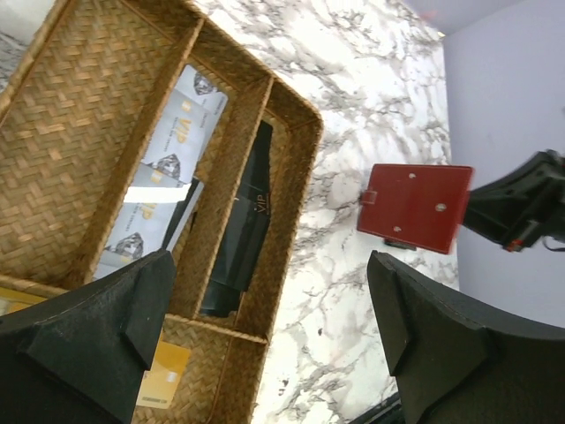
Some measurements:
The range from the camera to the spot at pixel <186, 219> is 0.33 metres.
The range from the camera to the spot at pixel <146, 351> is 0.12 metres.
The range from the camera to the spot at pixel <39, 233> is 0.26 metres.
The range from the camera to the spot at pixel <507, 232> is 0.39 metres.
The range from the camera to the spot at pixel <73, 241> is 0.27 metres.
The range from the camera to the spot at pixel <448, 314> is 0.08 metres.
